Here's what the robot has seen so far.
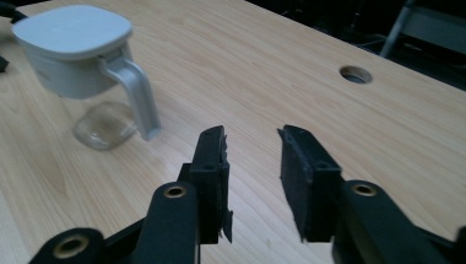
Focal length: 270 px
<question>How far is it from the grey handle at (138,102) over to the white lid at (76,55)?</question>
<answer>Close to 63 mm.</answer>
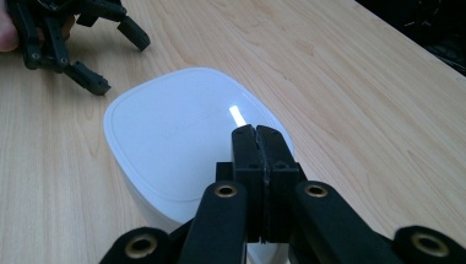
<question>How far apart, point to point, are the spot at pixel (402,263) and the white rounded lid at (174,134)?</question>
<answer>Somewhere around 94 mm.</answer>
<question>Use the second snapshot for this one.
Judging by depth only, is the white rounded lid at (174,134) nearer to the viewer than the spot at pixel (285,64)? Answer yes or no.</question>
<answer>Yes.</answer>
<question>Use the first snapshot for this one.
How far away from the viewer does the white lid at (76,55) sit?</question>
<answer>It's roughly 193 mm from the lens.</answer>
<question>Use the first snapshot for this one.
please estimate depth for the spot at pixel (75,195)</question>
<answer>Its depth is about 236 mm.</answer>
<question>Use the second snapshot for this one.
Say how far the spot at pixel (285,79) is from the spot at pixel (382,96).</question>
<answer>I'd say 122 mm.</answer>
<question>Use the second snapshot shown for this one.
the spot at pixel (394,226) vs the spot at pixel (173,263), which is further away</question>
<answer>The spot at pixel (394,226) is further away.</answer>
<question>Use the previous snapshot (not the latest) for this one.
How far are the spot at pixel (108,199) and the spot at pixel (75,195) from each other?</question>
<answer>Somewhere around 30 mm.</answer>
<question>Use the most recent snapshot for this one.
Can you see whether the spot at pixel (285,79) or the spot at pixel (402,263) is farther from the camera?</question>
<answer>The spot at pixel (285,79), by depth.</answer>
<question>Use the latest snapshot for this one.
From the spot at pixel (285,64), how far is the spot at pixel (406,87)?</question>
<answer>Just about 159 mm.</answer>
